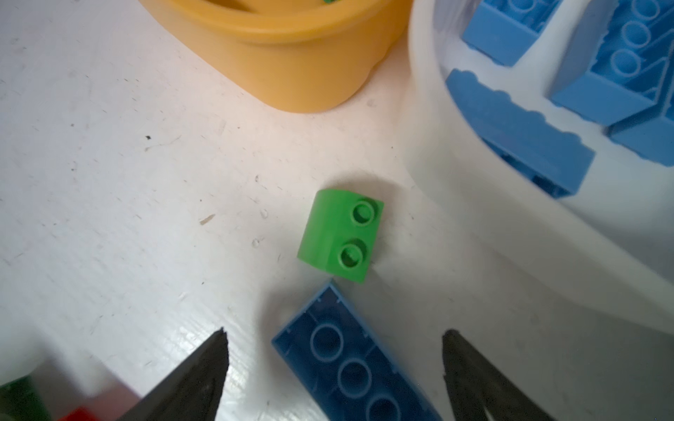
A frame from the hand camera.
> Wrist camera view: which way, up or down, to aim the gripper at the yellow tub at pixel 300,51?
up
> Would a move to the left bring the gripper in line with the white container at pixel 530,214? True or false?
false
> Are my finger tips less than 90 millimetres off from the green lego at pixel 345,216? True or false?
true
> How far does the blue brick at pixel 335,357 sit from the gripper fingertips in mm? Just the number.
6
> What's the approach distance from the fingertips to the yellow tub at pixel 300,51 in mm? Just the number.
26
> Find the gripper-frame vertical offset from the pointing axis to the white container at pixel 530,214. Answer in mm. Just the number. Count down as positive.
-60
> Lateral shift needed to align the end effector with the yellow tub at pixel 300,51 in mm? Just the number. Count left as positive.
+10
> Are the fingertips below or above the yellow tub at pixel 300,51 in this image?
below
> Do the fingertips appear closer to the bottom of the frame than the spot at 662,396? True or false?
false
